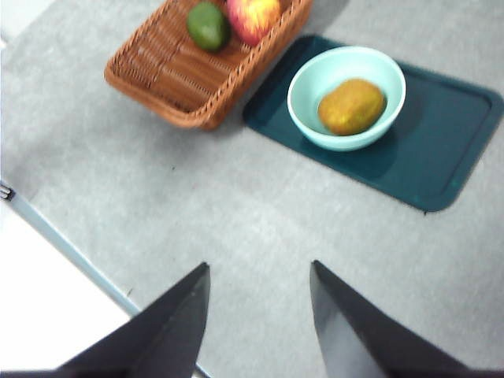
To fit around the teal bowl, the fingers should spread 0.12 meters.
The distance between the lens and the golden oval fruit is 0.37 meters.
